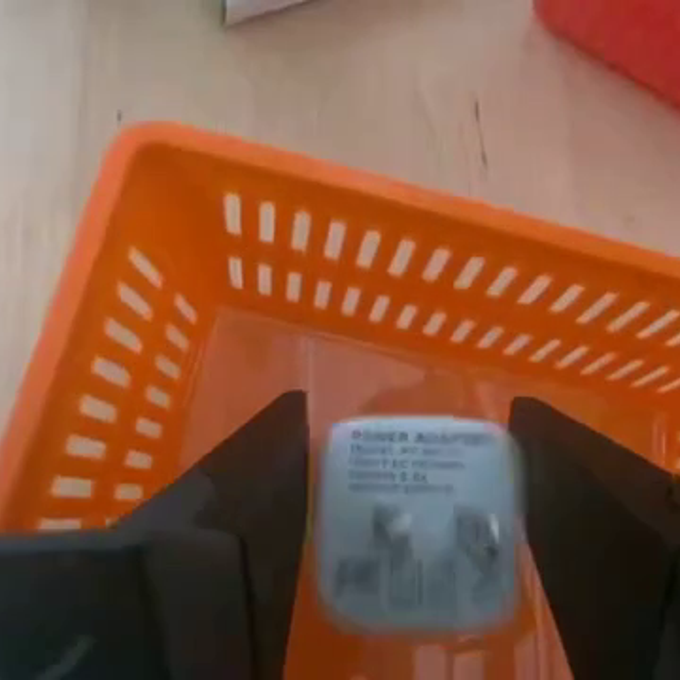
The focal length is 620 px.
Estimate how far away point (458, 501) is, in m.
0.095
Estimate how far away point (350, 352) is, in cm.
16.1
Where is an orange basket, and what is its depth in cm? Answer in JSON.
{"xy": [136, 359], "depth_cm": 12.1}
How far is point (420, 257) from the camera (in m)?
0.125
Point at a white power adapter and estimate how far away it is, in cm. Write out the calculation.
Position in the image: (416, 514)
Edges: (420, 416), (420, 637)
Apparent span = 637 - 416 = 221 px
Actual span: about 3.3 cm
Depth = focal length * actual span / apparent span = 620 * 3.3 / 221 = 9.3 cm
